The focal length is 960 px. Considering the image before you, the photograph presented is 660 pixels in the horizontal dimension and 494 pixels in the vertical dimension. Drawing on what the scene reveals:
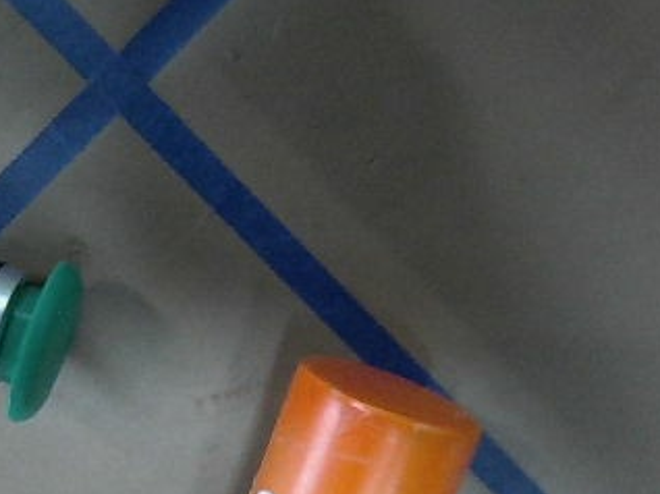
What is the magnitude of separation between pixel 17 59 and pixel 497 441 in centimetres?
15.7

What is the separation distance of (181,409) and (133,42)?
0.093 m

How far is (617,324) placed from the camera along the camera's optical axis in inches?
10.18

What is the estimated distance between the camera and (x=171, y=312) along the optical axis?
0.243 metres

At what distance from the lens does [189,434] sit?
0.248 metres

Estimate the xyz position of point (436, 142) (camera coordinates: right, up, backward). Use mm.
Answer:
(27, 26, -245)

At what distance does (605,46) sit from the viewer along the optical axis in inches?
9.70

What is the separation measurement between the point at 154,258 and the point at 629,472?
142mm

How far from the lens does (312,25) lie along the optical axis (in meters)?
0.237

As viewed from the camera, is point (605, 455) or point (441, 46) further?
point (605, 455)

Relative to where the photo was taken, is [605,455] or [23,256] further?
[605,455]

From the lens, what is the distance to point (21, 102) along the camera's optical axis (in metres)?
0.231

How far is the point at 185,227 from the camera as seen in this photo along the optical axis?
0.240 meters

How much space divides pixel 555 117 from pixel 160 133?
0.099 metres

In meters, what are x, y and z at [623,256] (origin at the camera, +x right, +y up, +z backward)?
(0.077, -0.003, -0.256)

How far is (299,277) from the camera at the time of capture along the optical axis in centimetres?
24.6

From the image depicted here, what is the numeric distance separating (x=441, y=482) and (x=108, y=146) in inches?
4.44

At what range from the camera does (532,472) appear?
0.860ft

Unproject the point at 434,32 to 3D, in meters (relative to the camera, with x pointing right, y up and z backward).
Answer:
(0.026, 0.053, -0.241)

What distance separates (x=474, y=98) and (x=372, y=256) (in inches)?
1.85
